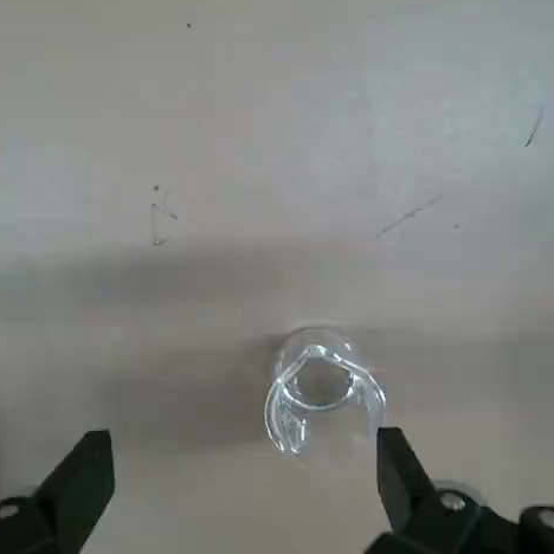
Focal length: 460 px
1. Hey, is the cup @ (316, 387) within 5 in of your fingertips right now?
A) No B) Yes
B
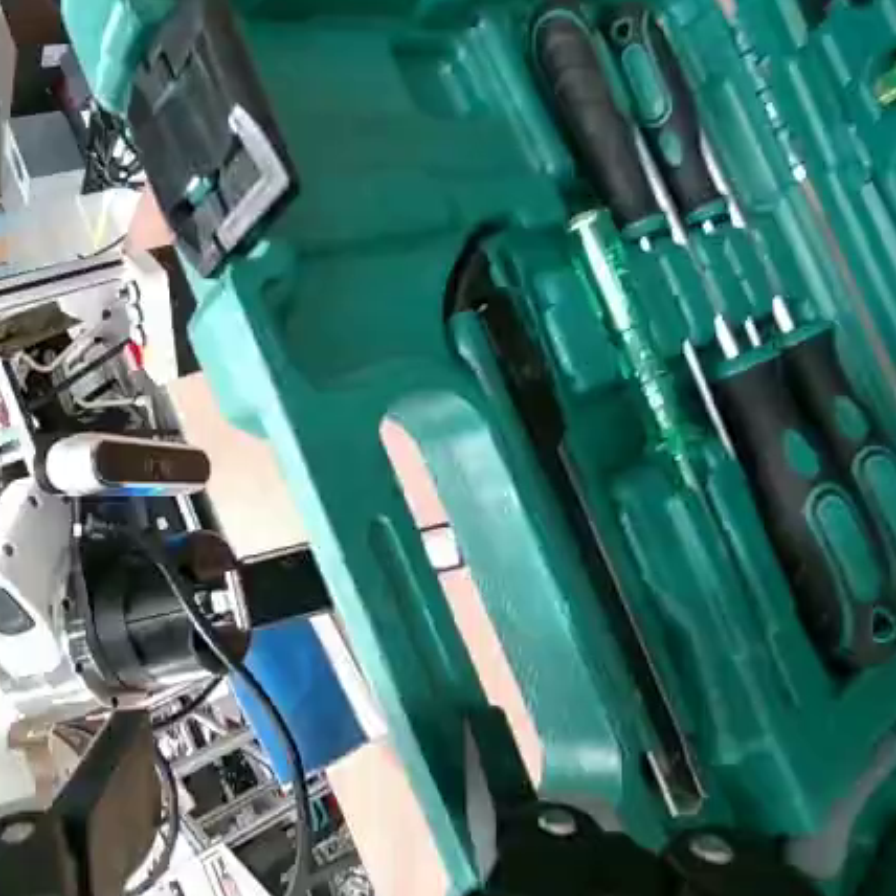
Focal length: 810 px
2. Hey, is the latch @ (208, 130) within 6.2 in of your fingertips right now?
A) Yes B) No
A
